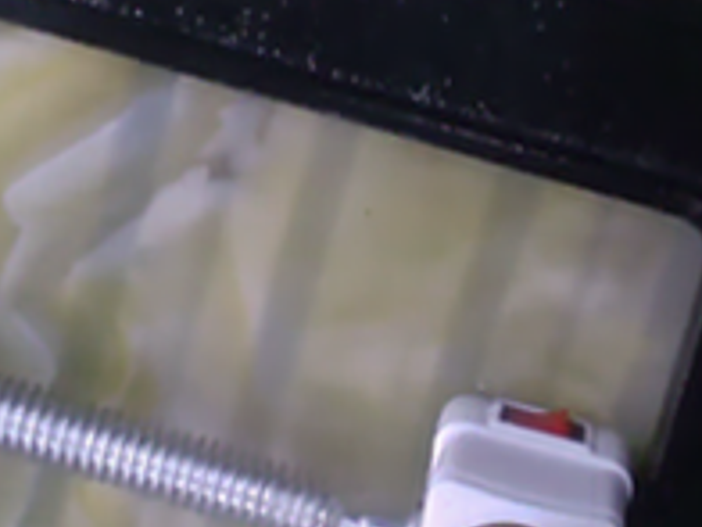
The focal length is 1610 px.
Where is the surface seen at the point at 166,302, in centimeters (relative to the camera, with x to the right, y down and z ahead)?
(-4.0, 0.8, 35.7)

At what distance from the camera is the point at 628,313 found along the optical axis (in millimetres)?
343

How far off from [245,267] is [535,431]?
0.072 m

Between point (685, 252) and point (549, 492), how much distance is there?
62mm

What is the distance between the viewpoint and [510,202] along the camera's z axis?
0.341m

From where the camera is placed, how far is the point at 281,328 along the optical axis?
35.5 cm

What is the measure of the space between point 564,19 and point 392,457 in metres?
0.106

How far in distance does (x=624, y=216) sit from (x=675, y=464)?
0.173 ft

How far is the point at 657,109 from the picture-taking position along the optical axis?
0.317m

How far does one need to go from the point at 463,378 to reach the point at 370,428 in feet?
0.078

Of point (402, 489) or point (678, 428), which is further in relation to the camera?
point (402, 489)

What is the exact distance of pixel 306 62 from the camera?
325 millimetres

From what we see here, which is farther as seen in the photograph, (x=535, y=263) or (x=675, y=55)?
(x=535, y=263)

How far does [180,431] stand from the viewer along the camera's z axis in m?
0.364

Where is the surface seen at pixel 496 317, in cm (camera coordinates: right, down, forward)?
(3.1, 1.2, 34.7)

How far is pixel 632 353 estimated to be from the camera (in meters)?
0.345

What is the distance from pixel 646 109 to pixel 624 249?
36 mm

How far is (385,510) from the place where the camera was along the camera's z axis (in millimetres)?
361

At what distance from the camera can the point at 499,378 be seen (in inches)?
13.80

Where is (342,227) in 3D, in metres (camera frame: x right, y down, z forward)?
(-0.002, -0.008, 0.347)
